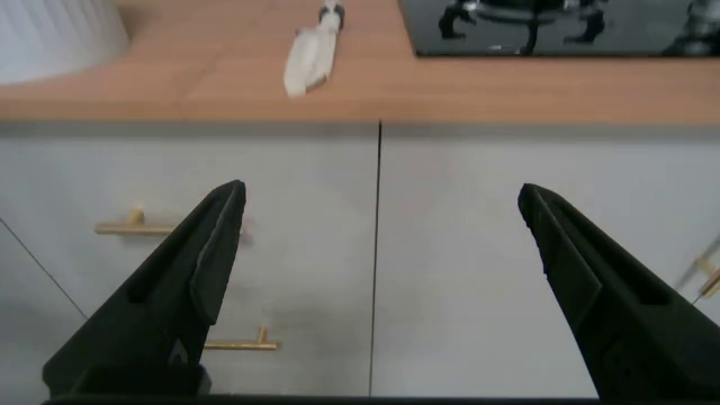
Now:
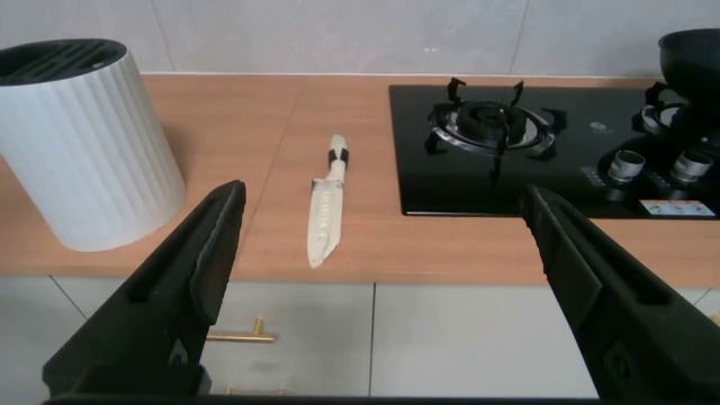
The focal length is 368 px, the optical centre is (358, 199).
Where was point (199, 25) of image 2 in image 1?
out of view
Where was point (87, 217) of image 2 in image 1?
out of view
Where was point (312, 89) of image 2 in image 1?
out of view
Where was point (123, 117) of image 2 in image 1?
out of view
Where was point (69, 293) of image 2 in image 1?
out of view
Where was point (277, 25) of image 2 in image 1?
out of view
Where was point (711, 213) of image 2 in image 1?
out of view
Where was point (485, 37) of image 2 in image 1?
out of view
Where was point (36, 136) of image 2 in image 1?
out of view
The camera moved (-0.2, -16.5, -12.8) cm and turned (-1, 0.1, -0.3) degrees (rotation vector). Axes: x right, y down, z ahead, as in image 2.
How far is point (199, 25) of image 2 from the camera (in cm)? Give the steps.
Same point in image 1: out of view, so can't triangulate
Estimated depth ≈ 80.2 cm
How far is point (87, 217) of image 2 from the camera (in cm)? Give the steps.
Same point in image 1: out of view, so can't triangulate
Estimated depth ≈ 39.6 cm
